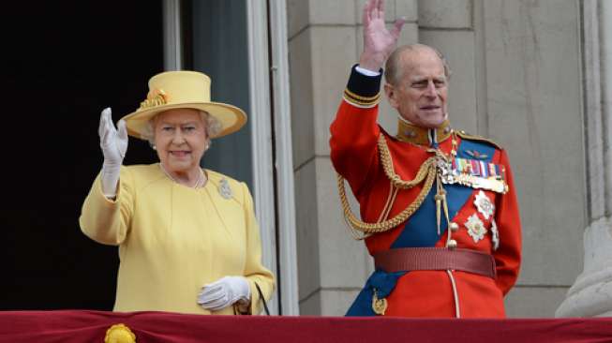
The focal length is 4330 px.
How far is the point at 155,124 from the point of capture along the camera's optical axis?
16219 mm

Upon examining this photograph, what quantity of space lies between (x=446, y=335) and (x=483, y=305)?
51.6 inches

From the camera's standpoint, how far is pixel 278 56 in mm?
20703

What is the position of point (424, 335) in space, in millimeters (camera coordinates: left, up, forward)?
(-398, -555, 14609)

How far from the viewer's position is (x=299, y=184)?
67.2 feet

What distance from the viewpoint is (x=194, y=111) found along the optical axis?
1620 centimetres

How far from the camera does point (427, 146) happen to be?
1650 centimetres

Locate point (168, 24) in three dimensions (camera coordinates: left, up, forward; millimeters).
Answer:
(690, 735, 21703)

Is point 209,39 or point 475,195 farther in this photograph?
point 209,39

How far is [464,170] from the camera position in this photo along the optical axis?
54.1 feet

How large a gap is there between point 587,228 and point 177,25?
3579mm

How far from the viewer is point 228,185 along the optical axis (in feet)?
53.8

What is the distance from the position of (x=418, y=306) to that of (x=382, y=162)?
68 centimetres

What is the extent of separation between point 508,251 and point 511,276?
0.42ft

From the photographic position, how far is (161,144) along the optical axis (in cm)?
1608

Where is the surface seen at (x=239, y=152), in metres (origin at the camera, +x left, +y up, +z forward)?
(0.32, 0.09, 20.66)

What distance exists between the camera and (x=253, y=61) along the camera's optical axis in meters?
20.6

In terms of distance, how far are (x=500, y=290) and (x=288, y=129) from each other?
4.06 meters

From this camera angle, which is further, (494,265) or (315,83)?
(315,83)

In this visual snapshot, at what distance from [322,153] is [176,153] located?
14.1 feet

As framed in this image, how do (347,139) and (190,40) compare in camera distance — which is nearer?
(347,139)
